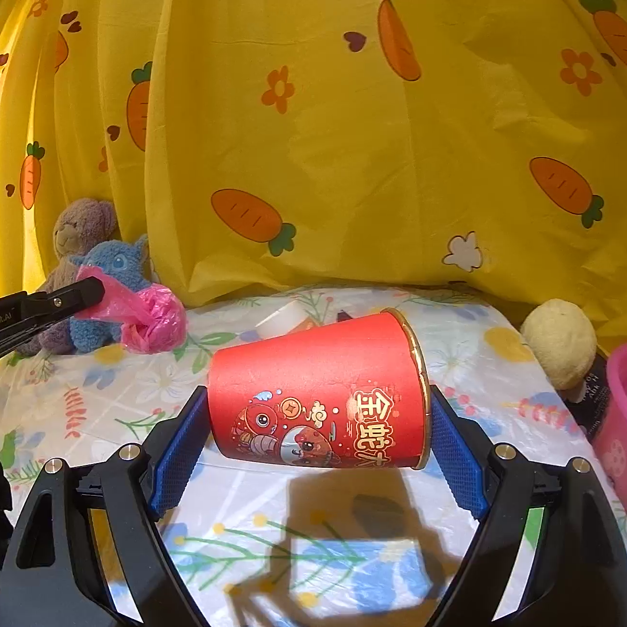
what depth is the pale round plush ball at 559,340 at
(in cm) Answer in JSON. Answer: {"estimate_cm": 31.9}
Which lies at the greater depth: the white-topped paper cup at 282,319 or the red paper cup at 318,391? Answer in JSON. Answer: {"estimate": "white-topped paper cup"}
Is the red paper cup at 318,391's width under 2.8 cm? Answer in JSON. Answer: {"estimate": false}
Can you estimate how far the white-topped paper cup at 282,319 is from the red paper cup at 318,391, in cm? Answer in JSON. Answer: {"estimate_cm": 18.3}
